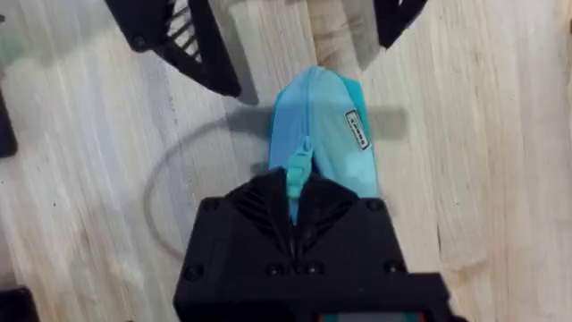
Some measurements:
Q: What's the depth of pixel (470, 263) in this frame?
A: 32.8 centimetres.
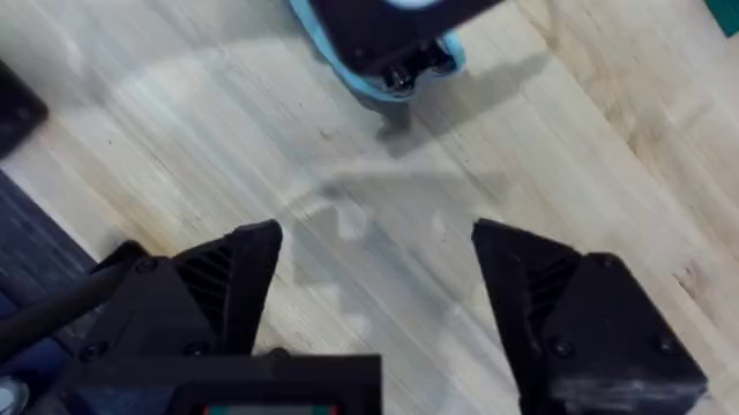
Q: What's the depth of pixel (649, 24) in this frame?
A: 39.6 centimetres.
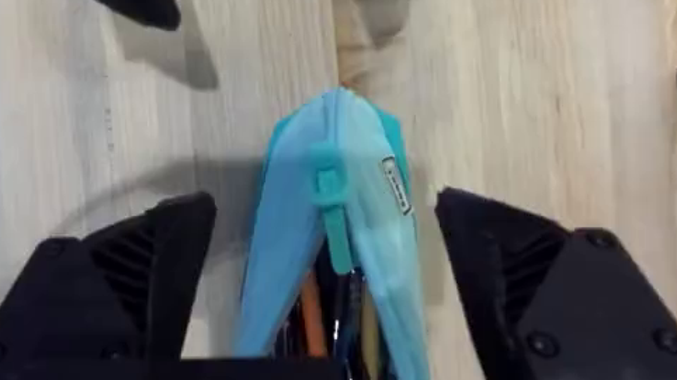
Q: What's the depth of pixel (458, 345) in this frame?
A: 34.0 centimetres.
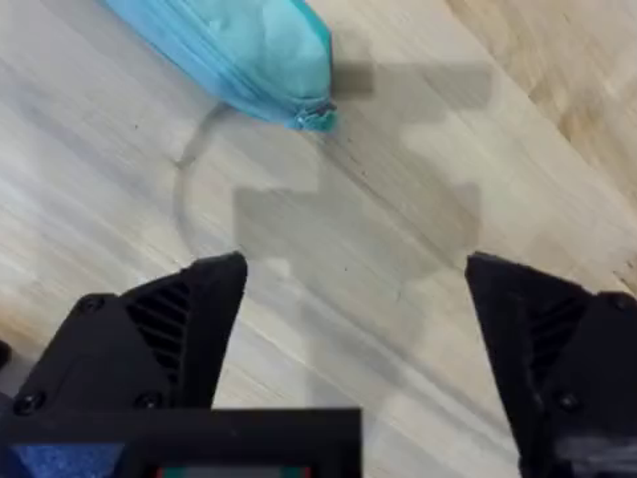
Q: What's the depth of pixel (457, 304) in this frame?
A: 41.1 centimetres.
